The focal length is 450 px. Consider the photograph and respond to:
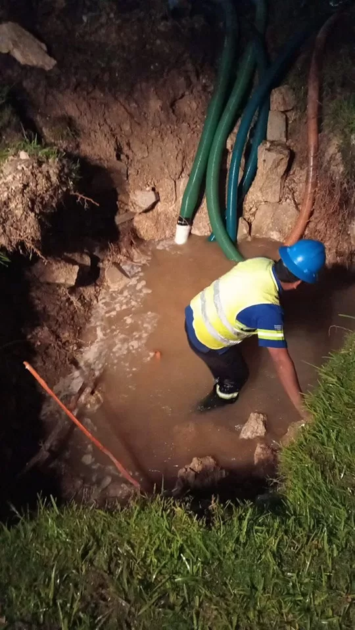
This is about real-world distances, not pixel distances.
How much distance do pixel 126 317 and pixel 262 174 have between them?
7.06ft

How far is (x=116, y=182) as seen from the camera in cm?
486

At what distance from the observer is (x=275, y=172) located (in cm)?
480

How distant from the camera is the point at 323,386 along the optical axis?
2.98 m

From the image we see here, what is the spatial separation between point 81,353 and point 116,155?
216 cm

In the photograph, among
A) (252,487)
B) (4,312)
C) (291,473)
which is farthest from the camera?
(4,312)

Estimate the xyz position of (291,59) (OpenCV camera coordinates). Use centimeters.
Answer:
(121, -271, 480)

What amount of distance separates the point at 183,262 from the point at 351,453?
9.28ft

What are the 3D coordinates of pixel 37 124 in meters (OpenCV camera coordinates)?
(-1.37, -1.86, 4.41)

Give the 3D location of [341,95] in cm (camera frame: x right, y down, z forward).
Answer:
(159, -213, 438)

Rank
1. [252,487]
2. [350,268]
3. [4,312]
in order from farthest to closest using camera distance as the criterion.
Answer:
[350,268] → [4,312] → [252,487]

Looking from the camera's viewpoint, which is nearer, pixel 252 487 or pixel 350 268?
pixel 252 487

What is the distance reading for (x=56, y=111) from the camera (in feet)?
14.8

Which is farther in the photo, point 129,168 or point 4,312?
point 129,168

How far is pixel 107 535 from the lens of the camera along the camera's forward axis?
2186mm

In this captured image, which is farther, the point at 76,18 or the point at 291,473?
the point at 76,18

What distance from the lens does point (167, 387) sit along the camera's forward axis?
3.81 metres

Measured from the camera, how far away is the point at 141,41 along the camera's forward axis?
4727 millimetres

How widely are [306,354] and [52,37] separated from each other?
4.04 metres

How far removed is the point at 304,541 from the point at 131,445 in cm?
168

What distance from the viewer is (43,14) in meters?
4.63

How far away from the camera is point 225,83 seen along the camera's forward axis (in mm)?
4707

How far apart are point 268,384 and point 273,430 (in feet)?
1.39
